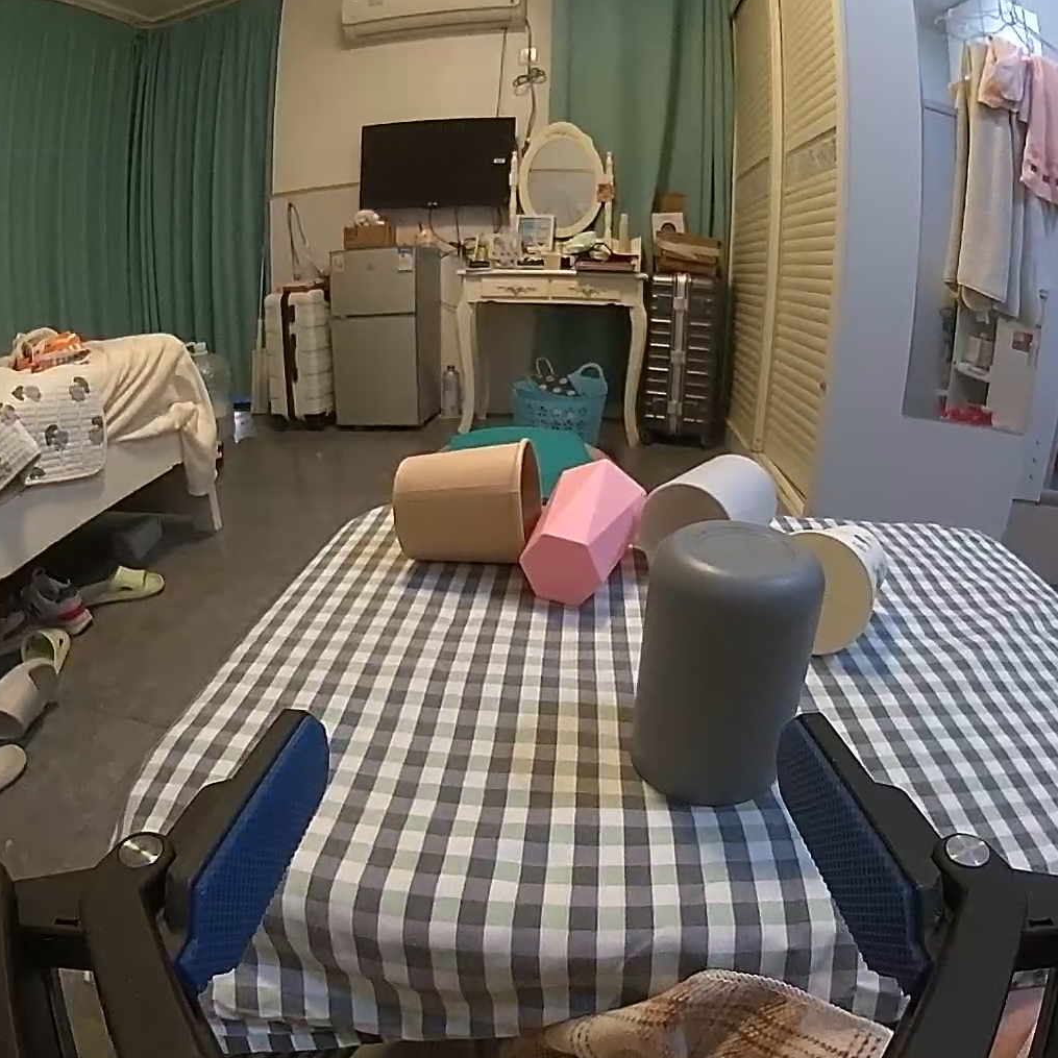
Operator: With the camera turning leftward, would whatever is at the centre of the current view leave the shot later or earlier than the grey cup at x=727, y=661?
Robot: later
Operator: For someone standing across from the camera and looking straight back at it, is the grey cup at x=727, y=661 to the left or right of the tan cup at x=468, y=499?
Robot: left
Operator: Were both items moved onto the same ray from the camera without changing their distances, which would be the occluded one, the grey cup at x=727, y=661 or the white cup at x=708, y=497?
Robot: the white cup
